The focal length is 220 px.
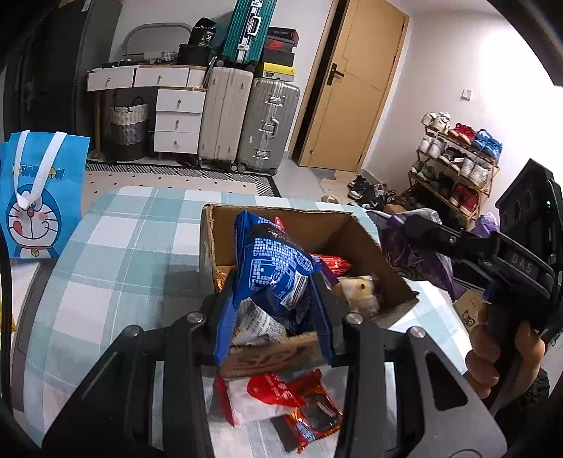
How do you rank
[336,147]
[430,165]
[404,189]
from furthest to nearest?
[336,147]
[404,189]
[430,165]

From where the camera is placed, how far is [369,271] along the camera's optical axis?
259mm

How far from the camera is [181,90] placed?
4.006 ft

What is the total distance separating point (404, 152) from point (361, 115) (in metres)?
0.624

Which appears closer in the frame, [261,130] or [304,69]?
[261,130]

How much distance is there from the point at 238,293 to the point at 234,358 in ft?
0.212

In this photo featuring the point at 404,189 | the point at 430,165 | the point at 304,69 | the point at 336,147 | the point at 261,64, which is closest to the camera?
the point at 261,64

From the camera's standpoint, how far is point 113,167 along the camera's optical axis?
1301 millimetres

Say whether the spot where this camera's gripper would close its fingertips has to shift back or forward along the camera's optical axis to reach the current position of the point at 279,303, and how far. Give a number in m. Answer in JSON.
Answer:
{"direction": "back", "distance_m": 0.020}

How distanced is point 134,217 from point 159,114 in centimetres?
136.3

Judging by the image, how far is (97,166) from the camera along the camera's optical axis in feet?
4.117

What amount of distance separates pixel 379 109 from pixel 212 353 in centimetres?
275.2

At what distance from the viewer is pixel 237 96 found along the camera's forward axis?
133.6cm

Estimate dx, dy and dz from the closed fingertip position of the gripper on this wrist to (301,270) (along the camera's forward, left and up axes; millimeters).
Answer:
(-9, -15, 7)

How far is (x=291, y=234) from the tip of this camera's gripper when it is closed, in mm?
157

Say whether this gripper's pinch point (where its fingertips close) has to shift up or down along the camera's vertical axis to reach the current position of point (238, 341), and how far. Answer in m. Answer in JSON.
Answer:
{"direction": "down", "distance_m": 0.042}

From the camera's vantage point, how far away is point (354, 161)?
243.7cm

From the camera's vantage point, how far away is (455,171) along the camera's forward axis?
111.0cm

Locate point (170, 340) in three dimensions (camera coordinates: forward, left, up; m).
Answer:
(0.062, 0.037, -0.042)

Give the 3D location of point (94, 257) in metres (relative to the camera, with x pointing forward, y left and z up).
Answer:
(0.241, 0.276, -0.054)

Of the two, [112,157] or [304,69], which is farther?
[304,69]

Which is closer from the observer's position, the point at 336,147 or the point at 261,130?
the point at 261,130

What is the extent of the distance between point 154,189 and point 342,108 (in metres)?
2.076

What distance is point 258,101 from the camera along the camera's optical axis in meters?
1.391

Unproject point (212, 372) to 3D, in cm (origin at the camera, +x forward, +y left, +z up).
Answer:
(18.3, 6.7, -16.0)

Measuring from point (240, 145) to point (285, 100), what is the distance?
48.8 cm

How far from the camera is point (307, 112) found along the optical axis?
1965mm
